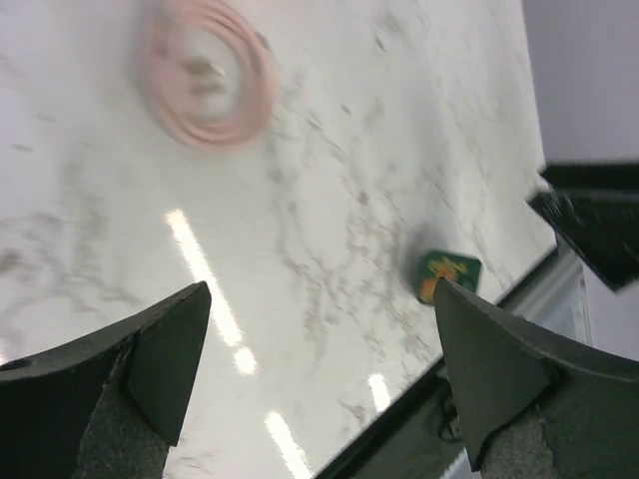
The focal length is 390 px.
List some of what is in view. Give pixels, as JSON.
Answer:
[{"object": "plug", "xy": [447, 273]}]

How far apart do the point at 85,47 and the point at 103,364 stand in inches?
9.59

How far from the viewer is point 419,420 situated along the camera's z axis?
46.3 centimetres

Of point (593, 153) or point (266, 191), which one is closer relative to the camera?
point (266, 191)

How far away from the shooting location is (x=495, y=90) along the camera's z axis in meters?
0.496

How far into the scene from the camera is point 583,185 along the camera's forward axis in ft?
1.078

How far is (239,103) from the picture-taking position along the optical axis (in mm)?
299

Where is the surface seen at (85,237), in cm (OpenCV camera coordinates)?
(-15.5, -0.3, 25.1)

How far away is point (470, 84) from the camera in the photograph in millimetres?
466

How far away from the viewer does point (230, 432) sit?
1.060 ft

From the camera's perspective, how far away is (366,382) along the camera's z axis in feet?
1.343

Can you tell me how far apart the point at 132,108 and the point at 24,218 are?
0.095 metres

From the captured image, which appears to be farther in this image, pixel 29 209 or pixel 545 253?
pixel 545 253

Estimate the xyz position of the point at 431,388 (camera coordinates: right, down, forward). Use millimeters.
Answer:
(132, 183, 481)

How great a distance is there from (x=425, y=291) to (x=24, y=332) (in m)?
0.319

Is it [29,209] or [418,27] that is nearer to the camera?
[29,209]

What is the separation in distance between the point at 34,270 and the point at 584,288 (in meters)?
0.801

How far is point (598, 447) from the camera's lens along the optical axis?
0.062 meters
